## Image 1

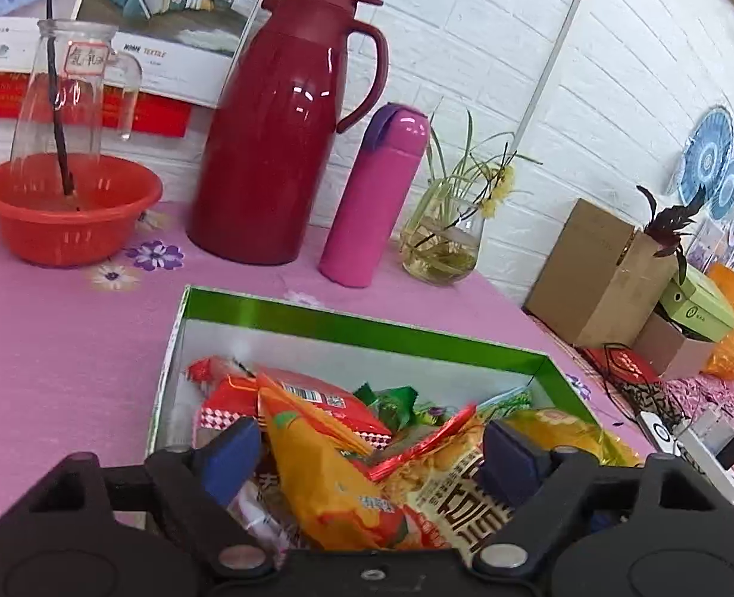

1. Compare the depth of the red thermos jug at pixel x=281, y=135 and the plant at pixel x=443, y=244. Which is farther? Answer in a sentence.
It would be the plant.
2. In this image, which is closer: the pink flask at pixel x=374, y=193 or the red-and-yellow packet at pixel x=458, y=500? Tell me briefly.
The red-and-yellow packet.
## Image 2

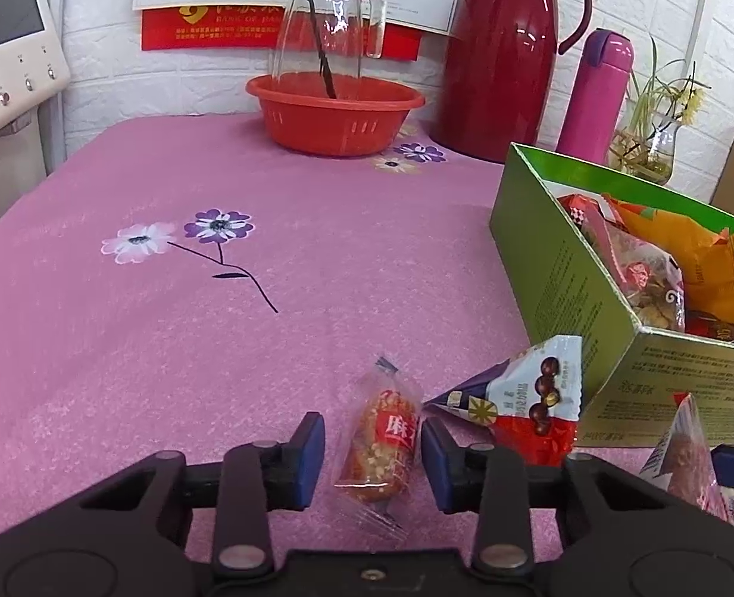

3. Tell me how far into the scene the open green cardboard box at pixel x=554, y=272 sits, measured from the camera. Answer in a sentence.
I'd say 20.9 centimeters.
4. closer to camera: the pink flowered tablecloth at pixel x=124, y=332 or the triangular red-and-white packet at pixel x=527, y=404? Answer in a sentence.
The triangular red-and-white packet is closer to the camera.
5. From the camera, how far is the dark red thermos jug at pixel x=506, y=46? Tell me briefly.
Depth: 42.6 centimeters.
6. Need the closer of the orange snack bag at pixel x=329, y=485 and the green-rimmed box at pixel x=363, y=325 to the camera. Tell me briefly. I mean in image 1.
The orange snack bag, I think.
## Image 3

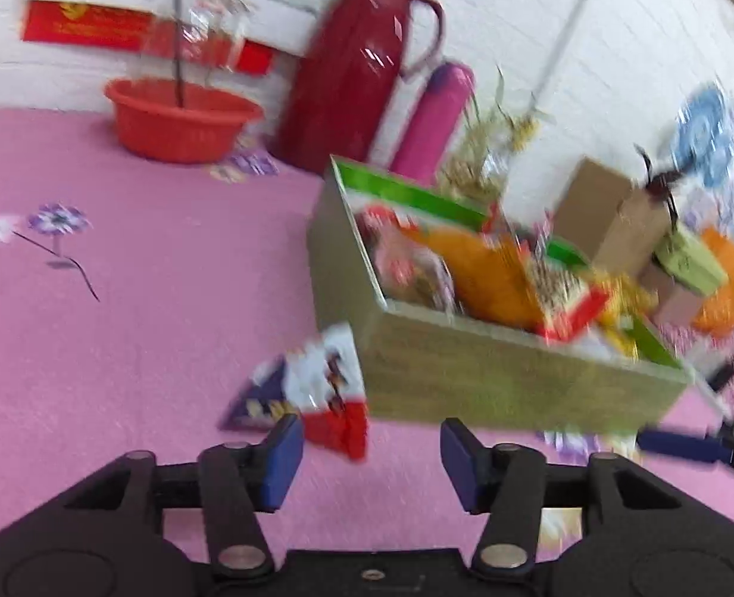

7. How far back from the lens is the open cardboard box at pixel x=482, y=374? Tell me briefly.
21.1 centimeters.
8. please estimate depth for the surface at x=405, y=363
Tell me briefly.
Somewhere near 19.7 centimeters.
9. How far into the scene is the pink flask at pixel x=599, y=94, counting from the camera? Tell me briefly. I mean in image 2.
42.7 centimeters, roughly.
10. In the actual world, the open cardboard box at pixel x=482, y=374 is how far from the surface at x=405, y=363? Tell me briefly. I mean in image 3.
About 4.2 centimeters apart.
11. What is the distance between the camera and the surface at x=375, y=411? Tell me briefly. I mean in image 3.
21.7 centimeters or so.
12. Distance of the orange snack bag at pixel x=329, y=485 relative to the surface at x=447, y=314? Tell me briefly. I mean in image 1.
~40.1 centimeters
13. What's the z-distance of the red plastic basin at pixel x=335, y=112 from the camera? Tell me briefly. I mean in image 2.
Somewhere near 36.9 centimeters.
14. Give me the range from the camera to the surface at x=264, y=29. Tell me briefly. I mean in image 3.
Somewhere near 49.3 centimeters.
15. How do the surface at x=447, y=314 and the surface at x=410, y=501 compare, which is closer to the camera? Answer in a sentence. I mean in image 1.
The closer one is the surface at x=410, y=501.
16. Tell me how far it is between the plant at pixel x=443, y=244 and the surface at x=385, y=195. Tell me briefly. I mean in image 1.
~14.7 centimeters
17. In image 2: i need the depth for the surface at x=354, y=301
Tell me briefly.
23.9 centimeters.
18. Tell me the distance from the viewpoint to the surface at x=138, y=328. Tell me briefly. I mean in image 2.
Looks like 19.9 centimeters.
